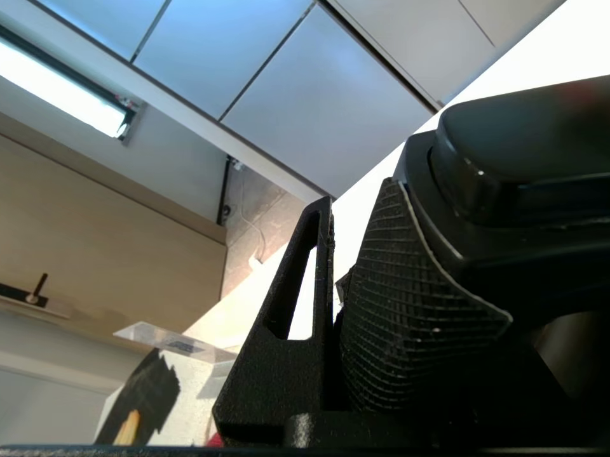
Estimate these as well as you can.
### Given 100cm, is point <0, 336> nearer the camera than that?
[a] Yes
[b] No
b

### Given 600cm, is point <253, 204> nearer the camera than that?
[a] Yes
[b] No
a

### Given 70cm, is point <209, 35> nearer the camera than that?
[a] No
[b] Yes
a

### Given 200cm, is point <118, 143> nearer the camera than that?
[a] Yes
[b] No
b

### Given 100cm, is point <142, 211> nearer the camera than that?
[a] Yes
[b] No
b

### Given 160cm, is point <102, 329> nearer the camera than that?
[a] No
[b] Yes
a

